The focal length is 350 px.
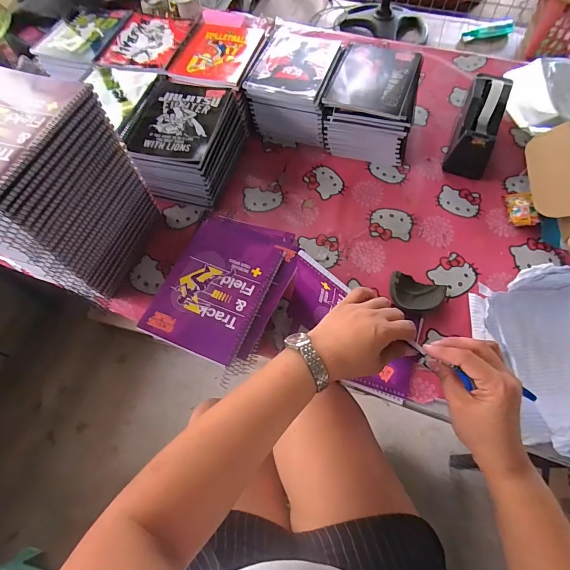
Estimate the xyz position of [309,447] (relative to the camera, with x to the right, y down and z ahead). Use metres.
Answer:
(0.032, 0.216, 0.457)

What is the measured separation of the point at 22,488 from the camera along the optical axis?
3.680ft

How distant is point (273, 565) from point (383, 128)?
709mm

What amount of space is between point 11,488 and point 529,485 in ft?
4.710

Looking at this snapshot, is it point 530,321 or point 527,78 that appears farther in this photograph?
point 527,78

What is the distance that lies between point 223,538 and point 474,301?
51.2 cm

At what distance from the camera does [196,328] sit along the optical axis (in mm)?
495

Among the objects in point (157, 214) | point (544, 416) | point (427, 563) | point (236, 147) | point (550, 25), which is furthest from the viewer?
point (550, 25)

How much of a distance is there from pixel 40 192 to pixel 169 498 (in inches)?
14.73

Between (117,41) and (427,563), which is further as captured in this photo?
(117,41)

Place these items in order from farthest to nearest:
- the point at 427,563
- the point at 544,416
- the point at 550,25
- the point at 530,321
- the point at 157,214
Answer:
1. the point at 550,25
2. the point at 157,214
3. the point at 530,321
4. the point at 544,416
5. the point at 427,563

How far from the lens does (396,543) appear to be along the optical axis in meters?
0.403

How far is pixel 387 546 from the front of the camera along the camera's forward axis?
1.308 ft

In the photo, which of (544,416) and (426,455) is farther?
(426,455)

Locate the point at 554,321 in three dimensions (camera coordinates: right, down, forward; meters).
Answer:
(0.433, 0.059, 0.555)

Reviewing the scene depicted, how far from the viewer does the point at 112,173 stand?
1.706 feet

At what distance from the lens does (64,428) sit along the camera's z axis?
1212 millimetres

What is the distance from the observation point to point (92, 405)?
124.4 cm

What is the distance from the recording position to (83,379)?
4.062ft

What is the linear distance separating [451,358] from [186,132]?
56.3 centimetres

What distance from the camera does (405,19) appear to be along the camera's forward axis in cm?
148.3

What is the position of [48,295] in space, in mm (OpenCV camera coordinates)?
(-990, 44, 1448)

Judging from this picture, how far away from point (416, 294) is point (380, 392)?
0.174 m
